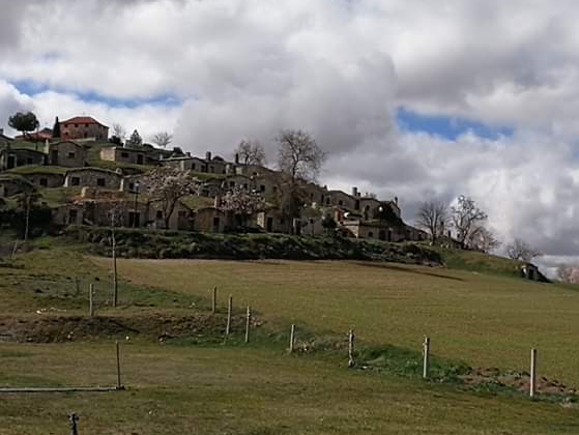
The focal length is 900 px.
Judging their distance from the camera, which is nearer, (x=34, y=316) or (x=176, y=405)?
(x=176, y=405)

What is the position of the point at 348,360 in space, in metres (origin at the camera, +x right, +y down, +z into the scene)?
(2.33, 5.61, 34.72)

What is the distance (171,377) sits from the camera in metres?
27.8

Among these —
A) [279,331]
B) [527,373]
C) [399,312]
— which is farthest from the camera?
[399,312]

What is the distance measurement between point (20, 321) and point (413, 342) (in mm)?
18448

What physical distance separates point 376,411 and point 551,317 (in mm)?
52323

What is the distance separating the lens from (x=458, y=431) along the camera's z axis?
1981cm

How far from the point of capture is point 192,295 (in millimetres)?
61748

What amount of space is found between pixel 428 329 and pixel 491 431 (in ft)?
99.7

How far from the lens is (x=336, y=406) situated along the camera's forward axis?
22.8 metres

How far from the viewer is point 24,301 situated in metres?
52.2

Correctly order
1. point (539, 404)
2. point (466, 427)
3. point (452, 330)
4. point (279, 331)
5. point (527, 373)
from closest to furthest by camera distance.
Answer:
point (466, 427), point (539, 404), point (527, 373), point (279, 331), point (452, 330)

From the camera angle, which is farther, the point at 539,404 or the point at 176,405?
the point at 539,404

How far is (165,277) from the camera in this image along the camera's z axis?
7816 cm

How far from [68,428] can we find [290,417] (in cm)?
503

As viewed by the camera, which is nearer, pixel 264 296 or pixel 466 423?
pixel 466 423

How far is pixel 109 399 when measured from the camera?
22.0 metres

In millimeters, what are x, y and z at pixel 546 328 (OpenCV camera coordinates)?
(17430, 7612, 59289)

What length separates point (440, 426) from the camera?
20.5 meters

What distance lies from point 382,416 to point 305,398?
3.28 metres

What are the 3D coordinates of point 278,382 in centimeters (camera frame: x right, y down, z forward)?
(-31, 505, 2733)

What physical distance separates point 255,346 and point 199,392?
16194mm

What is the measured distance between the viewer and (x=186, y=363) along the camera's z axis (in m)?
32.9
